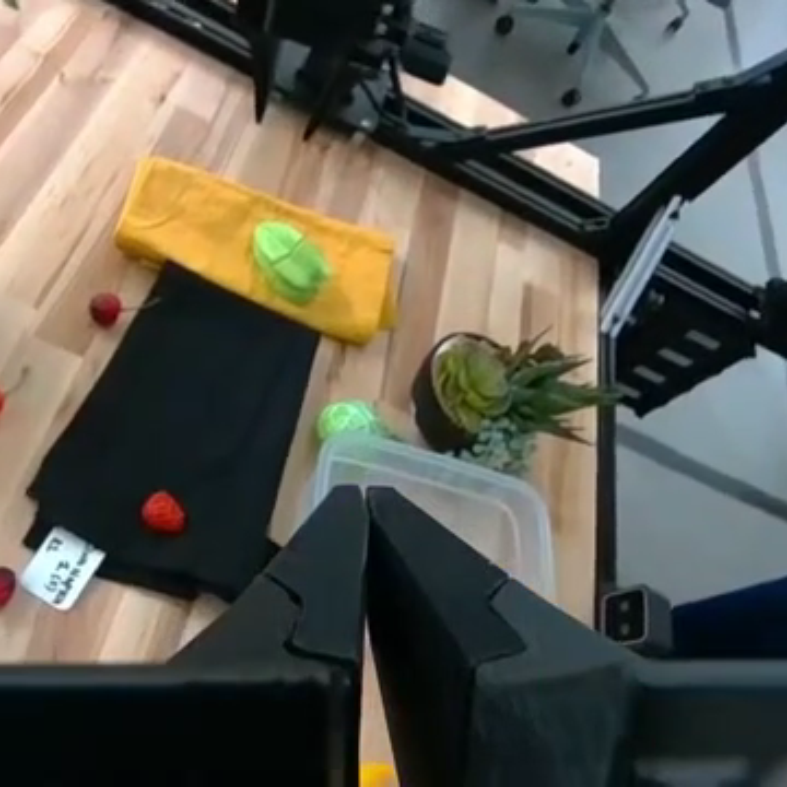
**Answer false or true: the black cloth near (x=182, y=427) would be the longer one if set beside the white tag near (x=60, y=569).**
true

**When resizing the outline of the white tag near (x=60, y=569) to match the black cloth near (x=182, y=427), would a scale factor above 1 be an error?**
no

